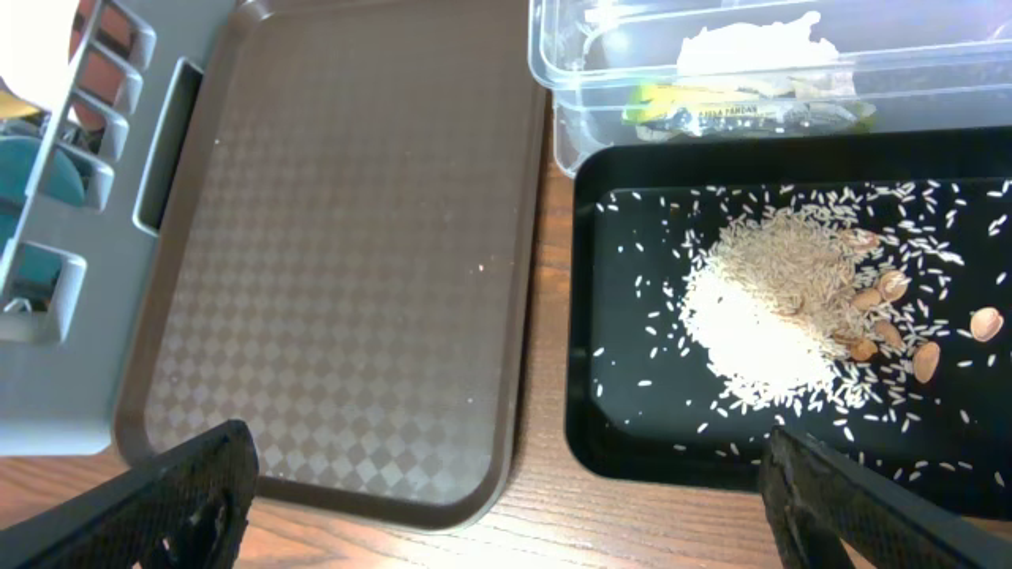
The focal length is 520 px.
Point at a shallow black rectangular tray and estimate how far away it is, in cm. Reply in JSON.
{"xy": [626, 424], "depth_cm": 29.8}
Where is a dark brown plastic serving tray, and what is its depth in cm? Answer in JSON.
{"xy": [332, 321], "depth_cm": 36.1}
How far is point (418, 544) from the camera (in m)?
0.310
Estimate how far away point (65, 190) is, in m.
0.347
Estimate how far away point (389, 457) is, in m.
0.328
